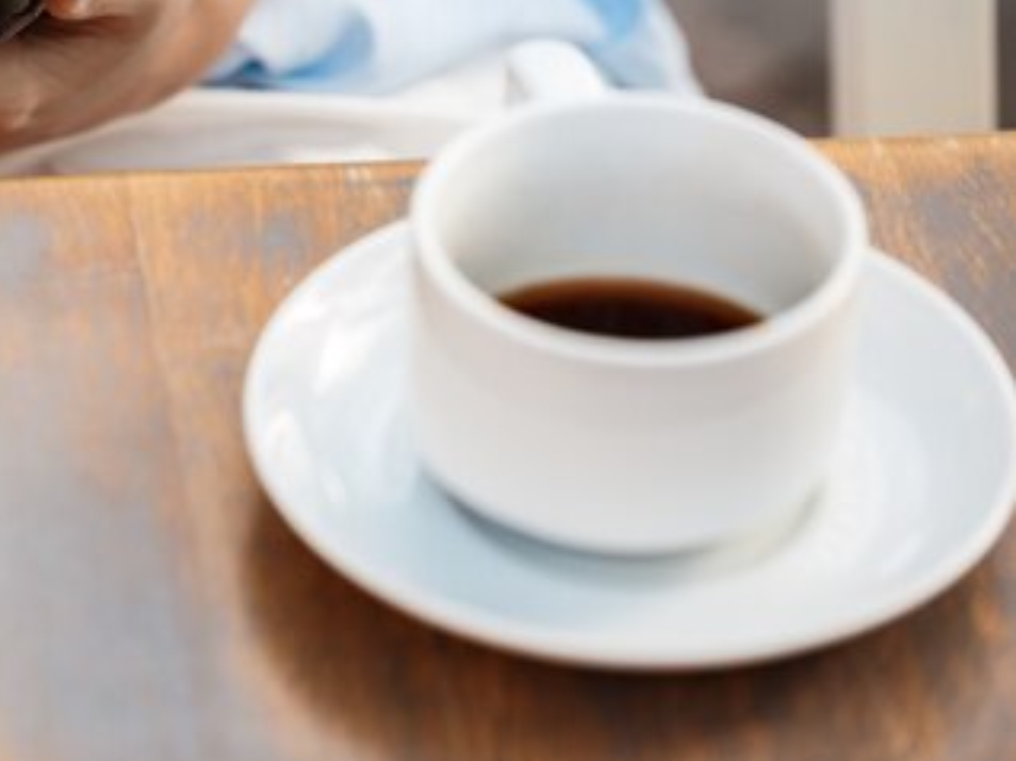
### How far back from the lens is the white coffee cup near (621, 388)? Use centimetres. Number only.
77.5

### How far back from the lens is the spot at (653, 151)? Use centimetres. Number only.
81.8

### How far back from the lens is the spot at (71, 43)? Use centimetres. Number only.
105.4

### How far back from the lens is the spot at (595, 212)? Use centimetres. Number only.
82.2

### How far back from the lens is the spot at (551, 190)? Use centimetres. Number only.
82.0

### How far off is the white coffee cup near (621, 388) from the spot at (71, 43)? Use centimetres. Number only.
30.0

